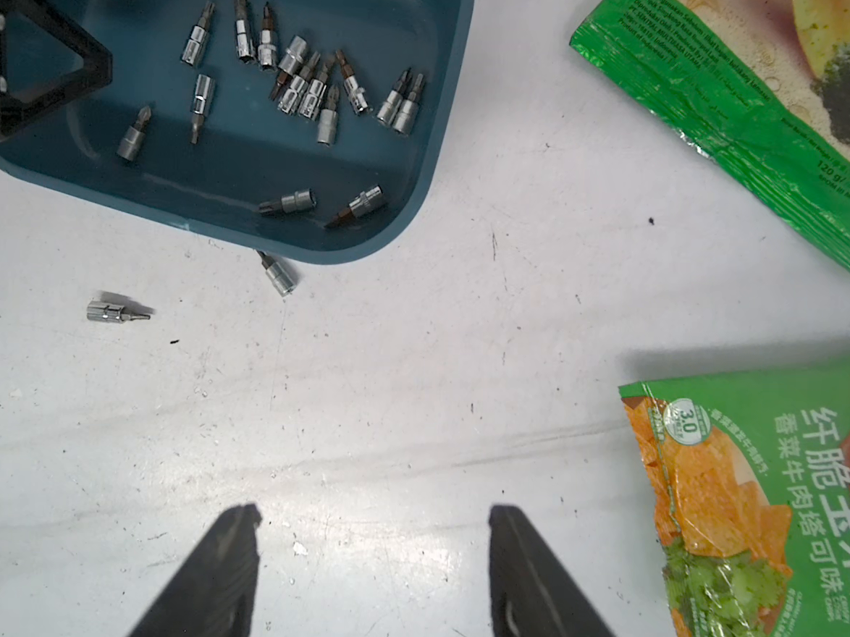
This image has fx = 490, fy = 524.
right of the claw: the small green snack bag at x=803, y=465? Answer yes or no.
Yes.
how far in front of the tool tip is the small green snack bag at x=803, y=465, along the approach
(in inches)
4.1 inches.
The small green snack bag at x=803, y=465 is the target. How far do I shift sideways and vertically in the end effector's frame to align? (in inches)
8.0 inches to the right and 3.9 inches down.
